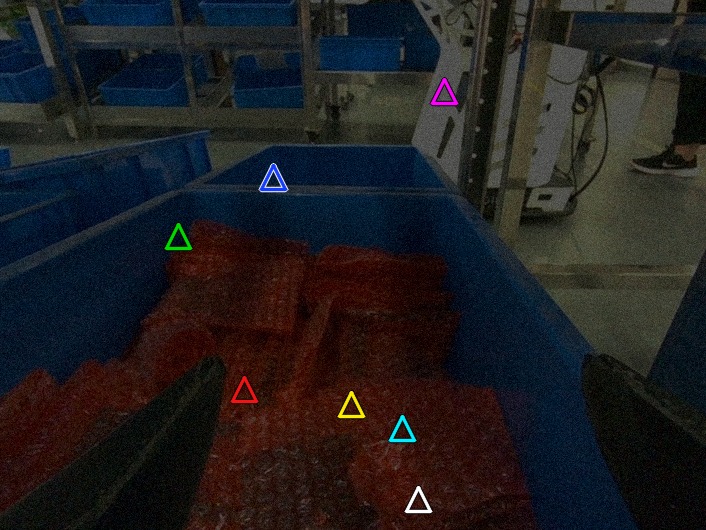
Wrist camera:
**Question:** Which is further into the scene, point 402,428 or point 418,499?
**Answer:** Probably point 402,428.

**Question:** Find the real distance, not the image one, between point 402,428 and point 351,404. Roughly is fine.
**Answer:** roughly 4 cm

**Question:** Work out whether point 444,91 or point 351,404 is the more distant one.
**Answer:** Point 444,91 lies farther out.

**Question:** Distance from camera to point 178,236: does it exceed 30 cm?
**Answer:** Yes

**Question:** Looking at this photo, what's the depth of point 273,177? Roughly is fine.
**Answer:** Estimated at 97 cm.

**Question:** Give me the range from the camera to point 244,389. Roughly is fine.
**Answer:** The camera is 32 cm from point 244,389.

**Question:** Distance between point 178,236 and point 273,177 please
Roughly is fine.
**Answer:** They're about 49 cm apart.

